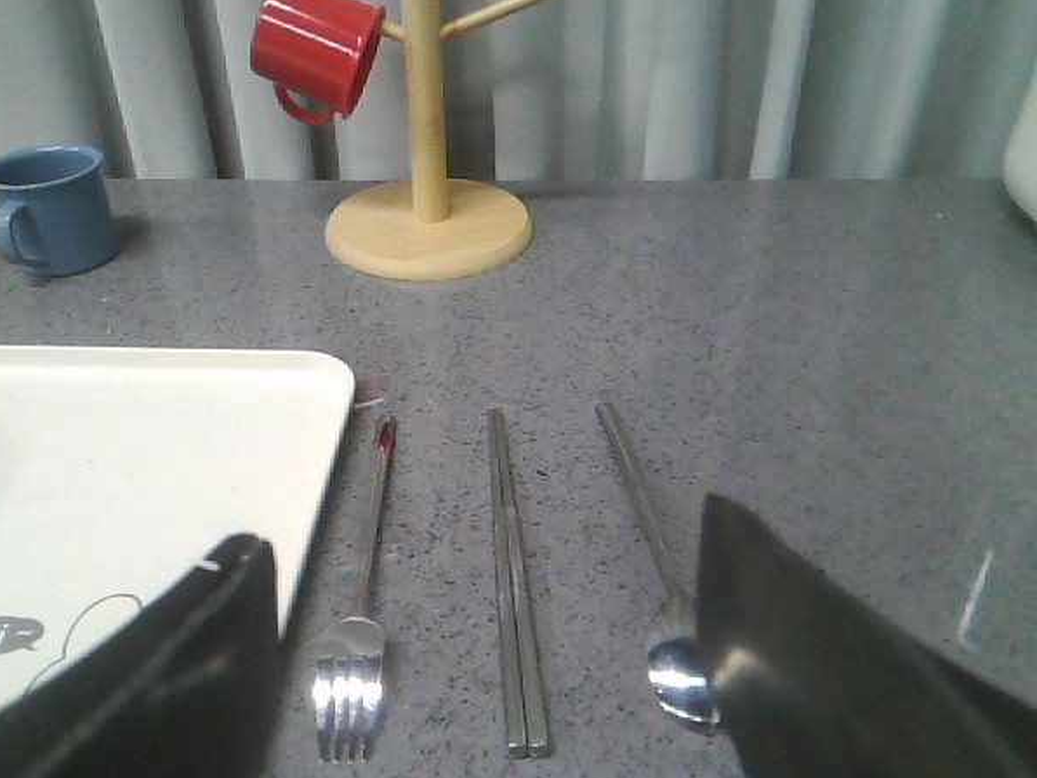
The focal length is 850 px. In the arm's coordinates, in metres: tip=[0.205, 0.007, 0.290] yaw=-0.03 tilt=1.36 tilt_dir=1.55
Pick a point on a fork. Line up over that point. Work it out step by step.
Fork: pixel (348, 688)
Where the gripper would land: below the image
Error right in the image: about -0.062 m
Error up in the image: about 0.113 m
Image right, in the arm's axes = (cos(yaw), sin(yaw)) = (cos(-0.03), sin(-0.03)) = (1.000, -0.030)
Image up, in the arm's axes = (-sin(yaw), cos(yaw)) = (0.030, 1.000)
Move = error right * image right + error up * image up = -0.062 * (1.000, -0.030) + 0.113 * (0.030, 1.000) = (-0.059, 0.115) m
Goal = tip + move = (0.205, 0.007) + (-0.059, 0.115) = (0.146, 0.122) m
Distance to move = sqrt((-0.059)^2 + 0.115^2) = 0.129 m
Lined up already (within 0.02 m)? 0.129 >= 0.02, so no
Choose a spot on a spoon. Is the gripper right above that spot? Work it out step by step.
Spoon: pixel (676, 674)
Where the gripper would land: below the image
Error right in the image: about 0.055 m
Error up in the image: about 0.122 m
Image right, in the arm's axes = (cos(yaw), sin(yaw)) = (cos(-0.03), sin(-0.03)) = (1.000, -0.030)
Image up, in the arm's axes = (-sin(yaw), cos(yaw)) = (0.030, 1.000)
Move = error right * image right + error up * image up = 0.055 * (1.000, -0.030) + 0.122 * (0.030, 1.000) = (0.059, 0.120) m
Goal = tip + move = (0.205, 0.007) + (0.059, 0.120) = (0.264, 0.127) m
Distance to move = sqrt(0.059^2 + 0.120^2) = 0.134 m
Lined up (within 0.02 m)? 0.134 >= 0.02, so no
